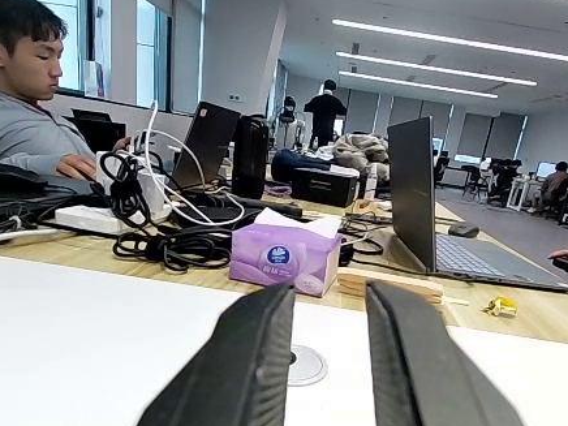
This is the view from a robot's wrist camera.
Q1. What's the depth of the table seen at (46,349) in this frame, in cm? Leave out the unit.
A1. 29.2

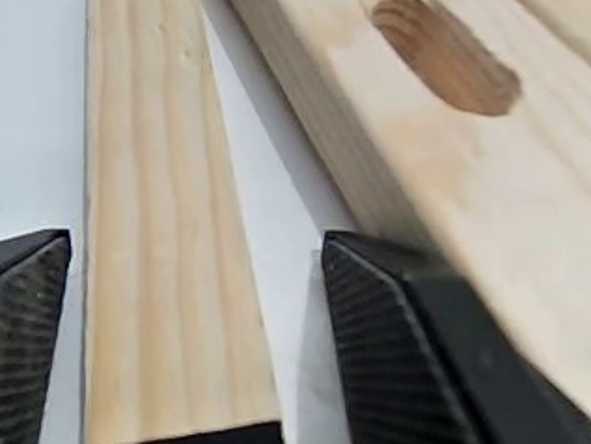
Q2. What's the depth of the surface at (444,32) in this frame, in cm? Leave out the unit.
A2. 11.8

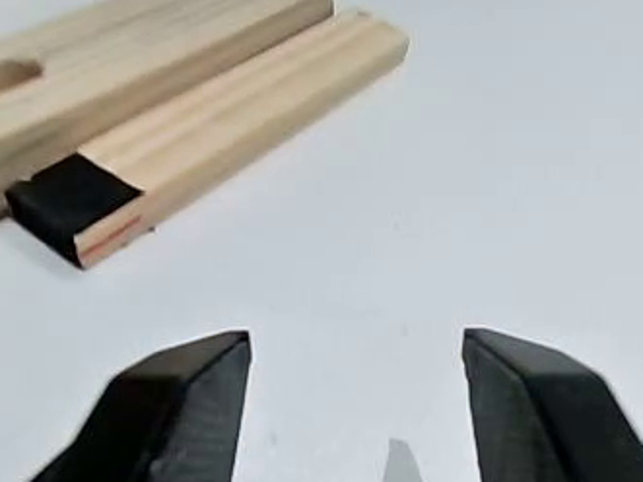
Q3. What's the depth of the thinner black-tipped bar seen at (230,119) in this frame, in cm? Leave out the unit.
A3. 17.5

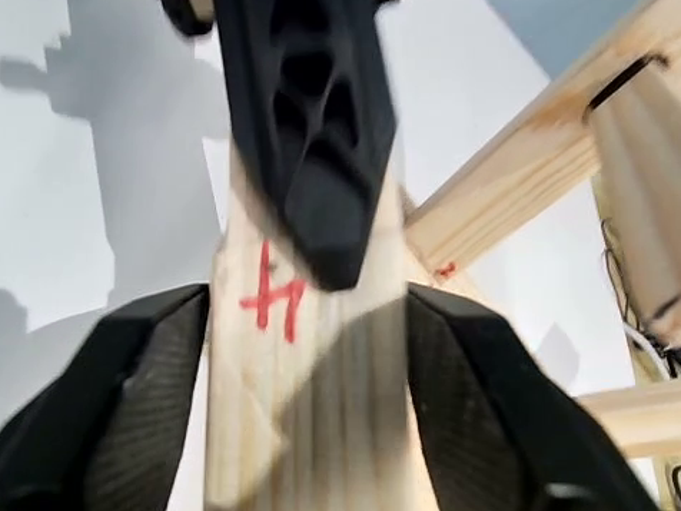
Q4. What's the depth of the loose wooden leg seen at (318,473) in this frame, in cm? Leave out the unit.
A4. 7.9

